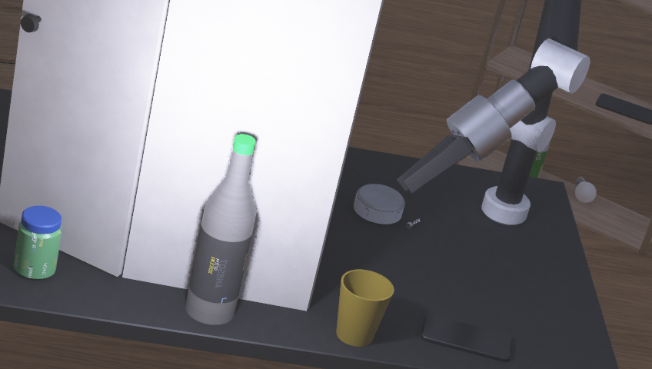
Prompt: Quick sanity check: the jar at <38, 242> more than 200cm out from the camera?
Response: Yes

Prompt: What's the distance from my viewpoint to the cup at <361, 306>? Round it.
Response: Maybe 249cm.

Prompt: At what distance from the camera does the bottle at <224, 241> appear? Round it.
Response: Depth: 244cm.

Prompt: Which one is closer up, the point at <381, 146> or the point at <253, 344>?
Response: The point at <253, 344>, I think.

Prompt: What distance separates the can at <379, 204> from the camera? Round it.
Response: 285cm or so.

